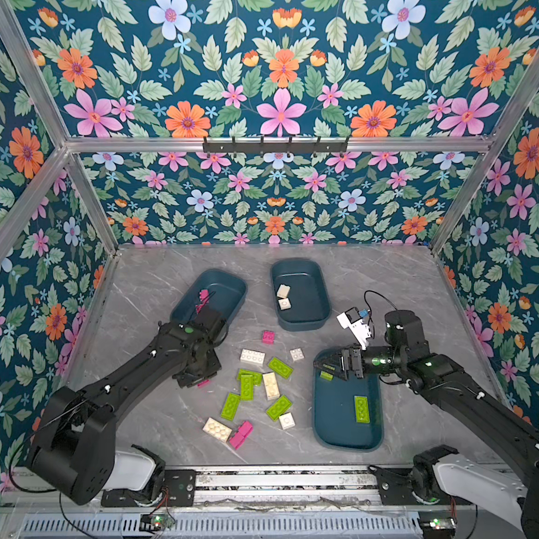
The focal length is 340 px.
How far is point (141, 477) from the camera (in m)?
0.618
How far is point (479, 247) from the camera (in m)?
1.033
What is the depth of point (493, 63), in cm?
80.4
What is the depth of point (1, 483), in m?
0.742
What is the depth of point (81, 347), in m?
1.020
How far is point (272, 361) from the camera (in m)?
0.938
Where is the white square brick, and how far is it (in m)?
(283, 290), 1.080 m
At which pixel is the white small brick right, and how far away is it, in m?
(297, 354), 0.948 m
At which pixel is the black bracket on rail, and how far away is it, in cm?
(233, 147), 93.4 cm
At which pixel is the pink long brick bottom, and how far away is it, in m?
(237, 439), 0.797 m
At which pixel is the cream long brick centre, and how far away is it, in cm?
(271, 385), 89.7 cm
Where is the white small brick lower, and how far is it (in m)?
(287, 421), 0.840 m
